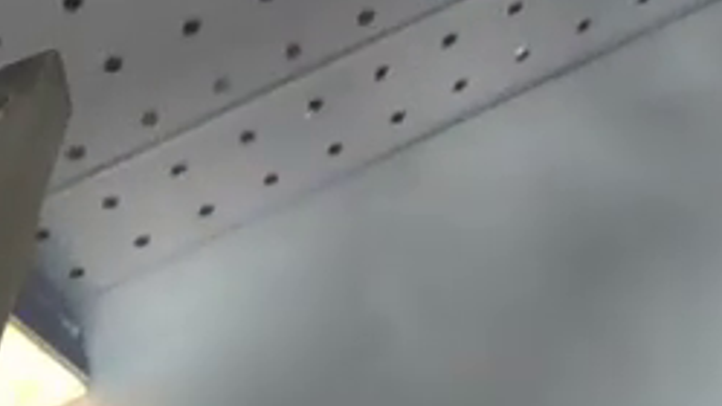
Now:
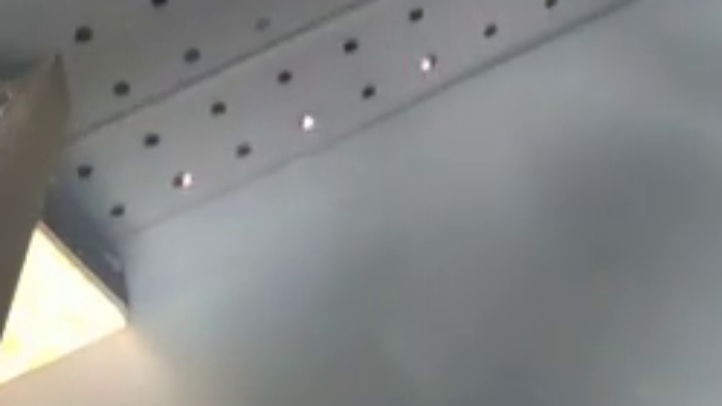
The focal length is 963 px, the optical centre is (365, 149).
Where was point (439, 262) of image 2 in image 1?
[406, 328]
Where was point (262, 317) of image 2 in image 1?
[224, 385]
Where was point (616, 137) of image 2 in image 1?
[587, 197]
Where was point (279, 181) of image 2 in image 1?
[244, 239]
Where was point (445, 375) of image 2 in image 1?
out of view
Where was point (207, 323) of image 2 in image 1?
[168, 391]
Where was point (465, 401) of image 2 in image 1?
out of view
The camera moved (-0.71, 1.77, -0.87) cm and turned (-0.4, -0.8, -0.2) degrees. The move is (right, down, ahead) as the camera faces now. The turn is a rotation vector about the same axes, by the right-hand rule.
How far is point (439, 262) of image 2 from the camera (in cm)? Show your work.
In image 1: (406, 328)
Lens distortion: small
Without the rotation = (406, 328) rotated by (0.4, 0.8, 0.2) degrees = (419, 321)
Shift in y = 321 - 262 = 59 px
Pixels from centre = 321 - 149 = 172 px
Depth = (focal length × move down - pixels from centre × move ahead) / shift = (963 × 1.77 - 172 × (-0.87)) / 59 = (1704.51 - (-149.64)) / 59 = 1854.15 / 59 = 31.4 cm
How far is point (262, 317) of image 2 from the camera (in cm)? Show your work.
In image 1: (224, 385)
Lens distortion: small
Without the rotation = (224, 385) rotated by (0.4, 0.8, 0.2) degrees = (237, 377)
Shift in y = 377 - 317 = 60 px
Pixels from centre = 377 - 149 = 228 px
Depth = (focal length × move down - pixels from centre × move ahead) / shift = (963 × 1.77 - 228 × (-0.87)) / 60 = (1704.51 - (-198.36)) / 60 = 1902.87 / 60 = 31.7 cm
